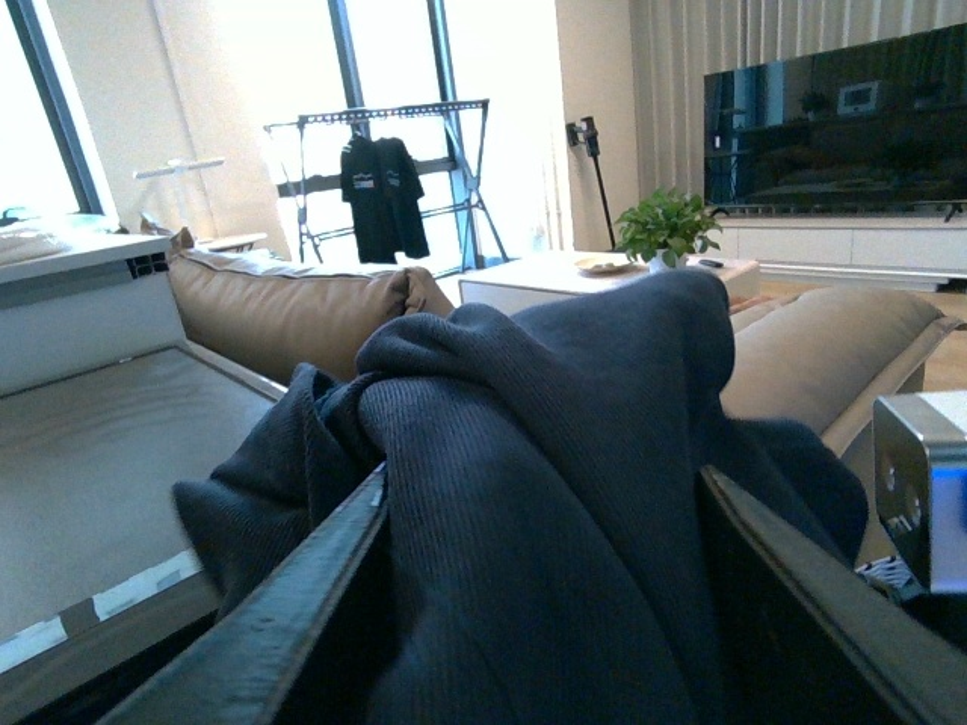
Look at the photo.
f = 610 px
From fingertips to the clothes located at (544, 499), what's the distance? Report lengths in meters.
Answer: 0.020 m
